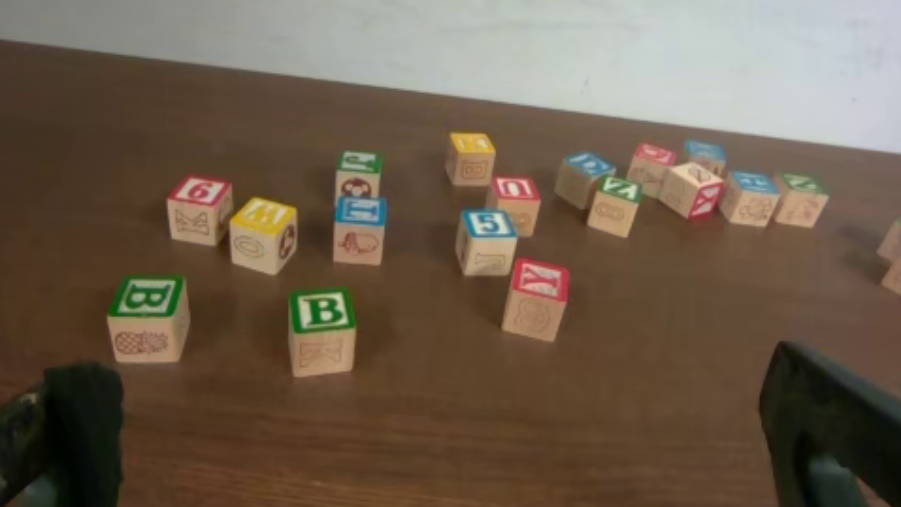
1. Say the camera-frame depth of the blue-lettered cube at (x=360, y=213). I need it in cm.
37.1 centimetres
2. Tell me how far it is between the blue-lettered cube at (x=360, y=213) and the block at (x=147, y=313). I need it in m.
0.133 metres
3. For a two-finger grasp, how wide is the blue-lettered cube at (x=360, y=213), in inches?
1.1 inches
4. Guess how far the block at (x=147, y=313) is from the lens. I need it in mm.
283 millimetres
